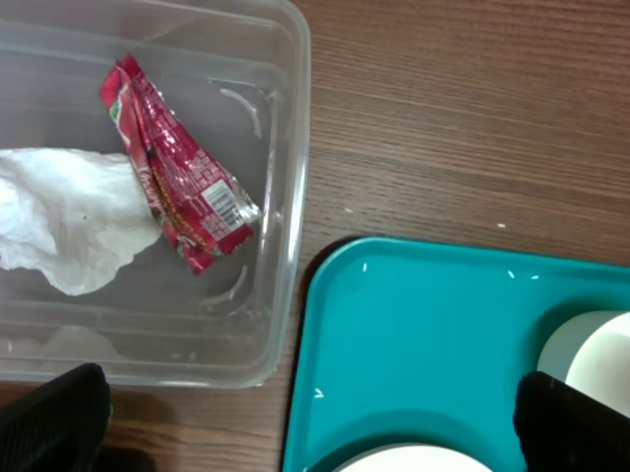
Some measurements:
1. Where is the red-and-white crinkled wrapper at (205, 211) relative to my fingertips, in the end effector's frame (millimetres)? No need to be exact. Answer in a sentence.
The hand-frame displacement from the fingertips to the red-and-white crinkled wrapper at (205, 211) is 71 millimetres left, 36 millimetres down and 187 millimetres forward.
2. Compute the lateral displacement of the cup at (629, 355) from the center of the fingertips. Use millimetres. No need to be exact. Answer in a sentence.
The left-right offset of the cup at (629, 355) with respect to the end effector is 212 millimetres right.
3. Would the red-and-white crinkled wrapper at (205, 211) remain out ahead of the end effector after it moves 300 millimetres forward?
nope
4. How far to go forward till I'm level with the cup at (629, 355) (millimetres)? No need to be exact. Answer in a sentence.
Looking down the gripper's axis, the fingertips are behind the cup at (629, 355) by 149 millimetres.
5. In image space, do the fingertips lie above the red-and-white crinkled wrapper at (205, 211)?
Nope.
